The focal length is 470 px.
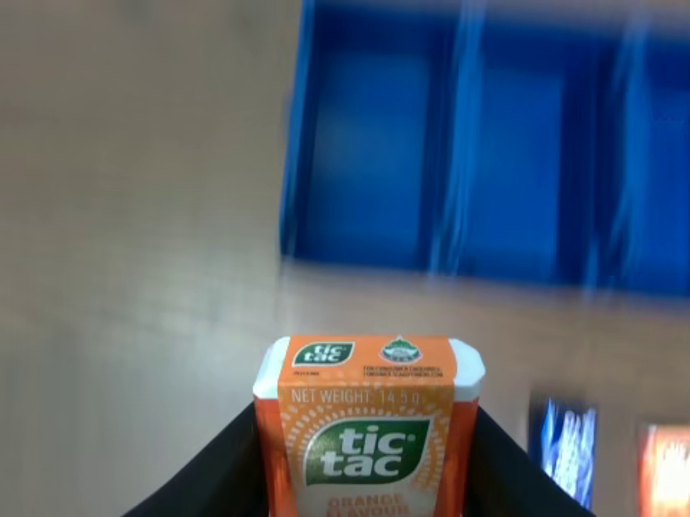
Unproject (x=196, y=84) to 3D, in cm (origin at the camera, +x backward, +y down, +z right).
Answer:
(-33.7, -12.6, -10.7)

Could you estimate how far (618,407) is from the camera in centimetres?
32.1

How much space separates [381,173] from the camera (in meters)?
0.328

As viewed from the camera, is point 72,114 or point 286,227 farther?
point 72,114

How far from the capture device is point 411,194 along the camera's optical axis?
32.7 centimetres

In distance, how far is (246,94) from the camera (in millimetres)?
337

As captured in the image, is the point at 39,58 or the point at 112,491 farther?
the point at 39,58

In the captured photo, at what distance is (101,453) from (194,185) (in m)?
0.187

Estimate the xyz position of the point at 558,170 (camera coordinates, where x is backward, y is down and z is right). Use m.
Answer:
(-0.332, -0.064, 0.155)

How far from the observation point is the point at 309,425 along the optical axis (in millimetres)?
71

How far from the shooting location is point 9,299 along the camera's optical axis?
314 mm

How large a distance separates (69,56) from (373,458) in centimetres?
37.5

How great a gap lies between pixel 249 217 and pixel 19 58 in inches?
7.90

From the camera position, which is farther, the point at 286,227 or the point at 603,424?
the point at 603,424

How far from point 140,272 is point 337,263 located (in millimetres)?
134

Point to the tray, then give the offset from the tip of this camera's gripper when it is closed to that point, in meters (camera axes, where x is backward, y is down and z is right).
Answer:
(538, 171), offset (-0.236, -0.099, 0.137)

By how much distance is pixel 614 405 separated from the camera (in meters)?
0.321

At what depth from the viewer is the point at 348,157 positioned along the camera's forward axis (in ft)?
1.078

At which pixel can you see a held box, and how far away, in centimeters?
(370, 417), 6.9 centimeters
